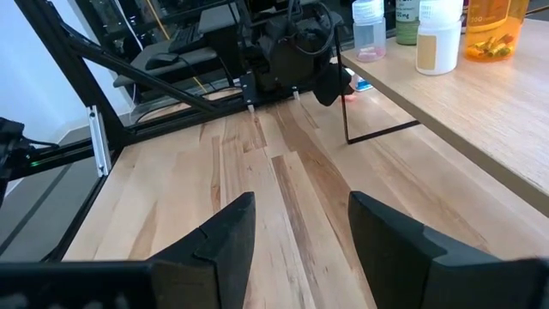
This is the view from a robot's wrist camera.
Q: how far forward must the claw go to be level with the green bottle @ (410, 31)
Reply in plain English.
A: The green bottle @ (410, 31): 24.0 centimeters.
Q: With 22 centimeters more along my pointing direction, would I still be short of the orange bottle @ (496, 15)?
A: nope
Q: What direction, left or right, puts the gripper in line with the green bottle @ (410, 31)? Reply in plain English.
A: right
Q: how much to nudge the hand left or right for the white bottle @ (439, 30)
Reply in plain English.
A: 12.3 centimeters to the right.
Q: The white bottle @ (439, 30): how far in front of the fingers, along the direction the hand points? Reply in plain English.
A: Roughly 15.8 centimeters.
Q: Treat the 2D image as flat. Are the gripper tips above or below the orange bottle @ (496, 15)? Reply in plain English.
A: In the 2D image, the gripper tips are below the orange bottle @ (496, 15).
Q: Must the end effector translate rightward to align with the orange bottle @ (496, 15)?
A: yep
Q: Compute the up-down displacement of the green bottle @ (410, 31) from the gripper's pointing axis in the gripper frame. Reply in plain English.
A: Target offset 7.8 centimeters up.
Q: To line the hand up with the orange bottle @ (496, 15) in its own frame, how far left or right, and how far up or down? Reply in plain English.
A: Move the gripper 17.2 centimeters to the right and 8.5 centimeters up.
